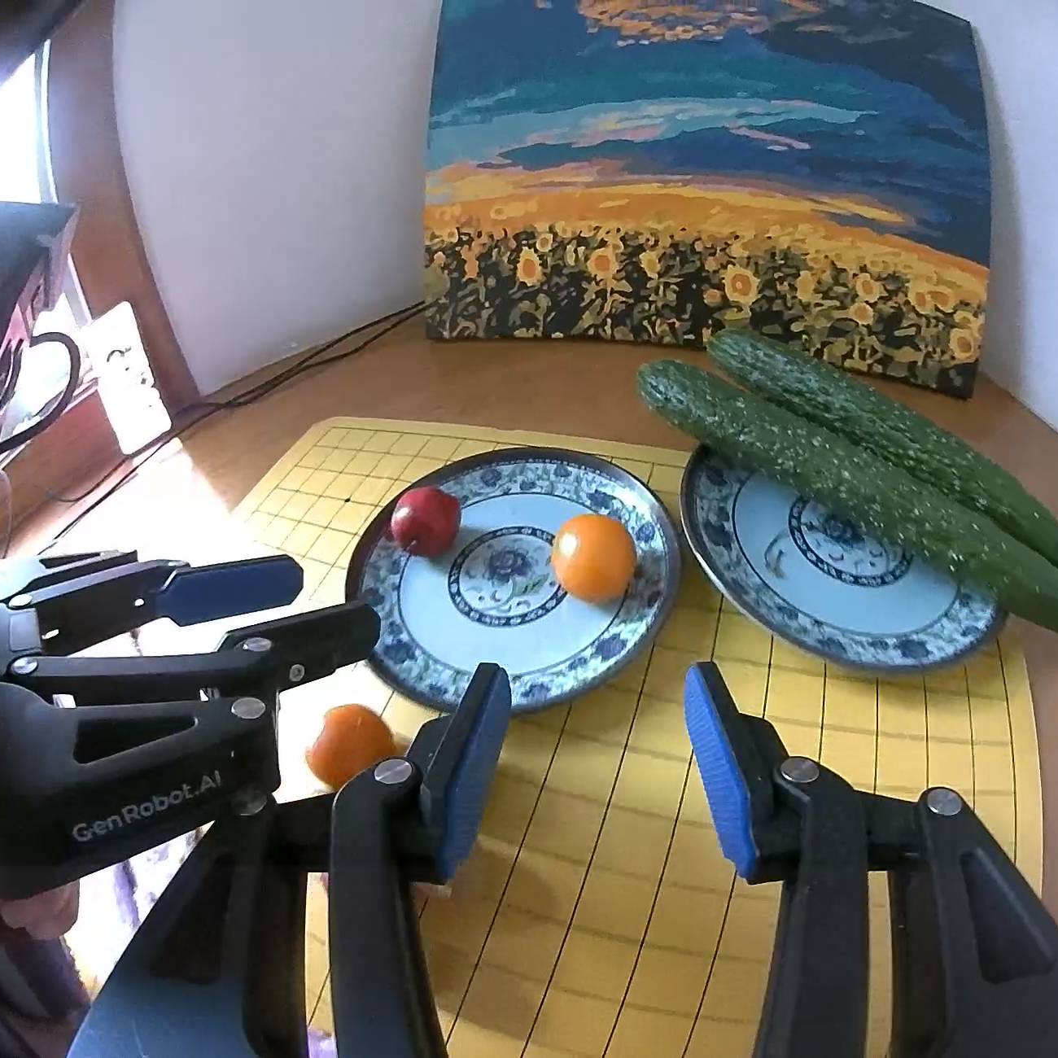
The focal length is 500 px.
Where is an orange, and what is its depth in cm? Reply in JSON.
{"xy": [592, 556], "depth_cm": 19.0}
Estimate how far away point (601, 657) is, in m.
0.184
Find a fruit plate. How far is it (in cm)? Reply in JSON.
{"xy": [487, 601], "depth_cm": 20.9}
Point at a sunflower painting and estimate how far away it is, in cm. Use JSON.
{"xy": [641, 170], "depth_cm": 31.2}
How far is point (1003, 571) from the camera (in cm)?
15.5
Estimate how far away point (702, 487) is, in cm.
23.8
